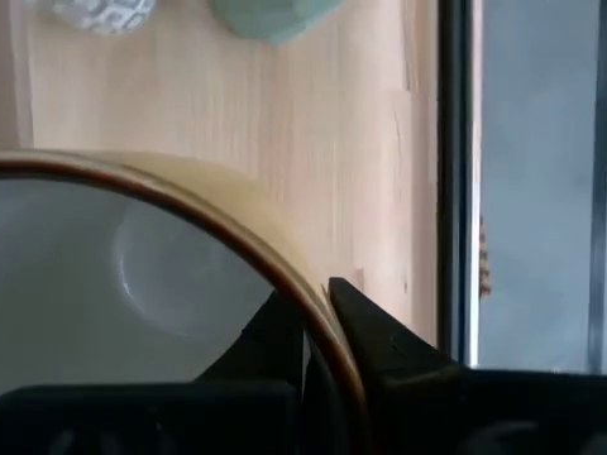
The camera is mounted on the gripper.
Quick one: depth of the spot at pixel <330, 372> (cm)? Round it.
7 cm.

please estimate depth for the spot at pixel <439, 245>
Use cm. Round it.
37 cm.

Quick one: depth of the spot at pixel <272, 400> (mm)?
35 mm.

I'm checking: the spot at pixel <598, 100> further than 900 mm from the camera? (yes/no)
Yes.

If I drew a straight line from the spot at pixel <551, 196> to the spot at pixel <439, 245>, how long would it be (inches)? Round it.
62 in.

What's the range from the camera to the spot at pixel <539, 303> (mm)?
1682 mm.

